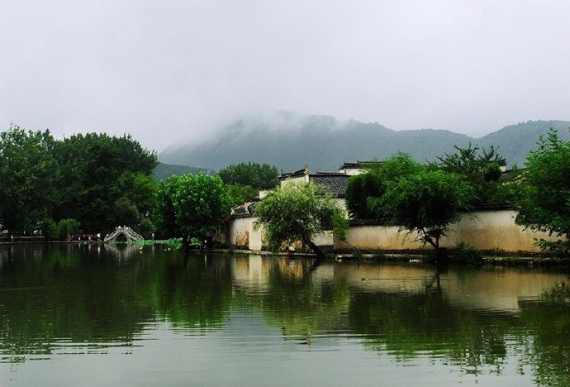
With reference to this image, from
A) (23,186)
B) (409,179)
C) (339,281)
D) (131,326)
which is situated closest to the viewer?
(131,326)

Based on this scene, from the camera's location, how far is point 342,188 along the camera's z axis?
46.3m

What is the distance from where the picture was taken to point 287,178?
50.4 m

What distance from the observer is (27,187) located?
7612 centimetres

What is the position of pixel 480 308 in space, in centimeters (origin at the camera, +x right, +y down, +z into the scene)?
(438, 258, 1490)

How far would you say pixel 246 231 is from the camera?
51312mm

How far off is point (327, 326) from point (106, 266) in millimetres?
22369

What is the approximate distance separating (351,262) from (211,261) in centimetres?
882

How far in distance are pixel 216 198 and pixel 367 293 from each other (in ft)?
115

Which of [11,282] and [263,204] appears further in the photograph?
[263,204]

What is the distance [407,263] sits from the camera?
3259 cm

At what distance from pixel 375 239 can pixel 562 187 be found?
13.9 meters

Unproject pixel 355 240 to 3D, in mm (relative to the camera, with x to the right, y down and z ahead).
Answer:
(4162, 2750, 39188)

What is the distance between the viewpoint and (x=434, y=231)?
3166cm

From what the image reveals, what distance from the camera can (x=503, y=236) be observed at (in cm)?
3038

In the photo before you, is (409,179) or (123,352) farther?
(409,179)

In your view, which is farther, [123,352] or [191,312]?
[191,312]

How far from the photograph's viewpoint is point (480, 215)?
104 feet

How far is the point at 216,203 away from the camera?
5284cm

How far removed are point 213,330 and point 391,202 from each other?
842 inches

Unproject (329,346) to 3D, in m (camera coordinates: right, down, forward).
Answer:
(0.72, 2.50, 10.87)

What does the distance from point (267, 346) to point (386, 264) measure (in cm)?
2243

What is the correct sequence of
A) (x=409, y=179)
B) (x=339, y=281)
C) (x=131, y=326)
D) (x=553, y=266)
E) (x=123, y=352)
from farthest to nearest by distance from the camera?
(x=409, y=179) > (x=553, y=266) > (x=339, y=281) > (x=131, y=326) > (x=123, y=352)
